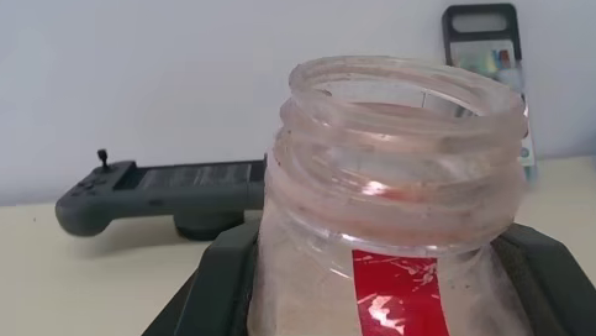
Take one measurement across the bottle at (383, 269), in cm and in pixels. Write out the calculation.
True span ≈ 3.8 cm
Edges: (257, 269), (501, 269)
Apparent span = 501 − 257 = 244 px
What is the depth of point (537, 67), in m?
0.54
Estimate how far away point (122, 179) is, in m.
0.41
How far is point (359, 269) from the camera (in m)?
0.07
